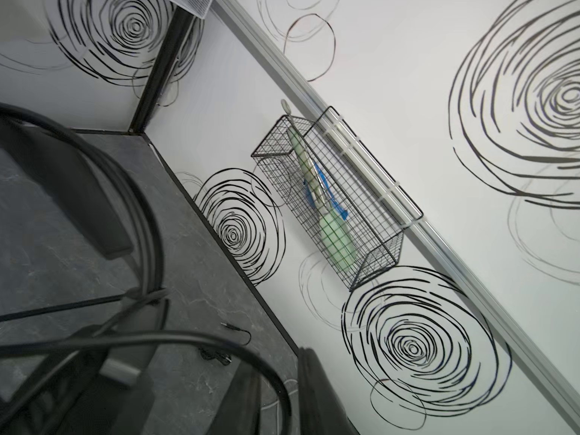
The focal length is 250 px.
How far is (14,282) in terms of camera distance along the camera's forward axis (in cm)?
35.4

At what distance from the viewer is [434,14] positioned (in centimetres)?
42.5

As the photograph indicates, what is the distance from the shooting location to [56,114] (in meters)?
0.577

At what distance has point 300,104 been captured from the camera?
1.796ft

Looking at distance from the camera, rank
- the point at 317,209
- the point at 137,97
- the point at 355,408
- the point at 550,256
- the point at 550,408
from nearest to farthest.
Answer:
1. the point at 317,209
2. the point at 550,256
3. the point at 550,408
4. the point at 355,408
5. the point at 137,97

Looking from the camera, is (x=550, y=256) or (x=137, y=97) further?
(x=137, y=97)

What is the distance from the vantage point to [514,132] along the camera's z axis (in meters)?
0.413

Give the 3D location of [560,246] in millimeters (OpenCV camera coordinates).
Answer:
(427, 43, 419)

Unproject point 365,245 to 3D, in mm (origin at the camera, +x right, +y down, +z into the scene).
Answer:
(154, 55, 526)

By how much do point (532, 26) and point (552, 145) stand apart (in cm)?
16.4

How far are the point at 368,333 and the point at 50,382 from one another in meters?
0.605

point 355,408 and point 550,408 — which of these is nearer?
point 550,408

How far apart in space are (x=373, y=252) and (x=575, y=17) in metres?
0.422

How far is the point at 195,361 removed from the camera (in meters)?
0.464

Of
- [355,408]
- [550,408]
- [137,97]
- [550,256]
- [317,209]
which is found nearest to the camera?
[317,209]

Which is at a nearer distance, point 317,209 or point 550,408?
point 317,209

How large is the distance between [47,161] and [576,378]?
740 mm

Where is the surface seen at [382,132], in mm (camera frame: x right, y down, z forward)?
(177, -154, 496)

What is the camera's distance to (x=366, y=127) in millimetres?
507

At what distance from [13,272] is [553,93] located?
0.838 metres

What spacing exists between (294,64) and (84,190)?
1.731ft

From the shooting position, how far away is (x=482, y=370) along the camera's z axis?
0.509m

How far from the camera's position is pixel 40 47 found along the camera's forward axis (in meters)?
0.471
